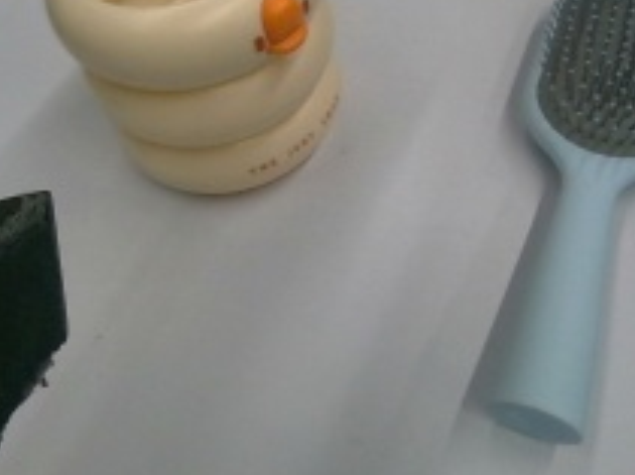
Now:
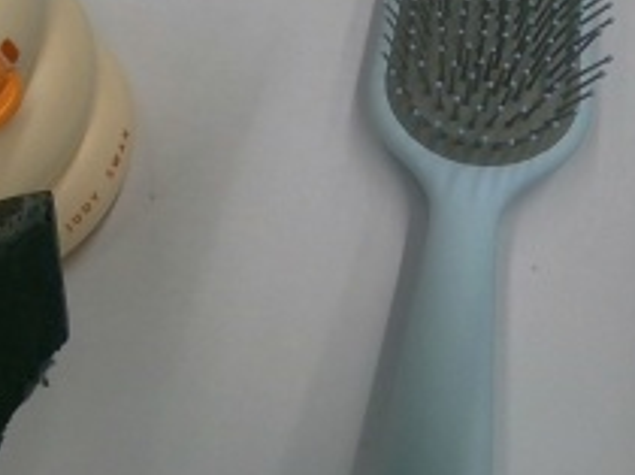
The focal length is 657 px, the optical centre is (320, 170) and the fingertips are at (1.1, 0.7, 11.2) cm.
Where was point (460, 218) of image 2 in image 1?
[584, 193]
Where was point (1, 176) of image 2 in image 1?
[267, 99]
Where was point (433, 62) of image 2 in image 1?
[580, 71]
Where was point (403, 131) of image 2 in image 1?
[547, 124]
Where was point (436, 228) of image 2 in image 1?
[566, 194]
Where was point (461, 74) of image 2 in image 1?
[600, 81]
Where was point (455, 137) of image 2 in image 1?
[588, 133]
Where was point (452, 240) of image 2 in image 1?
[578, 203]
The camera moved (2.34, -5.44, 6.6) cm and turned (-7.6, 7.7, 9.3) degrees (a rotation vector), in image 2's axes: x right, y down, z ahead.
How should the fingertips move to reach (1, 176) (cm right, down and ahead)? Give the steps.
Match in image 1: (267, 99)
Lens distortion: small
Corrected for the turn = (267, 99) rotated by (7.6, -7.7, -9.3) degrees = (156, 24)
Parallax in x = 156 - 1 = 155 px
Pixels from centre = 156 - 320 = -164 px
Depth = (focal length × move right - pixels from centre × move ahead) / parallax = (657 × 2.34 - (-164) × 6.6) / 155 = (1537.38 - (-1082.4)) / 155 = 2619.78 / 155 = 16.9 cm
Right of the camera = (x - centre x) × depth / focal length = (1 - 320) × 16.9 / 657 = -8.2 cm
Down from the camera = (y - centre y) × depth / focal length = (176 - 170) × 16.9 / 657 = 0.2 cm
Offset = (right, down, depth) - fingertips = (-8.2, 0.2, 16.9) - (1.1, 0.7, 11.2) = (-9.3, -0.5, 5.7) cm
Would closing now pinch that exact spot? no
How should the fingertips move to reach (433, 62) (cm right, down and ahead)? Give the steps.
Match in image 1: (580, 71)
Lens distortion: small
Corrected for the turn = (580, 71) rotated by (7.6, -7.7, -9.3) degrees = (463, -48)
Parallax in y = -48 - 62 = -110 px
Pixels from centre = -48 - 170 = -218 px
Depth = (focal length × move down - pixels from centre × move ahead) / parallax = (657 × (-5.44) - (-218) × 6.6) / (-110) = (-3574.08 - (-1438.8)) / (-110) = -2135.28 / (-110) = 19.4 cm
Right of the camera = (x - centre x) × depth / focal length = (433 - 320) × 19.4 / 657 = 3.3 cm
Down from the camera = (y - centre y) × depth / focal length = (62 - 170) × 19.4 / 657 = -3.2 cm
Offset = (right, down, depth) - fingertips = (3.3, -3.2, 19.4) - (1.1, 0.7, 11.2) = (2.2, -3.9, 8.2) cm
Would closing now pinch that exact spot? no
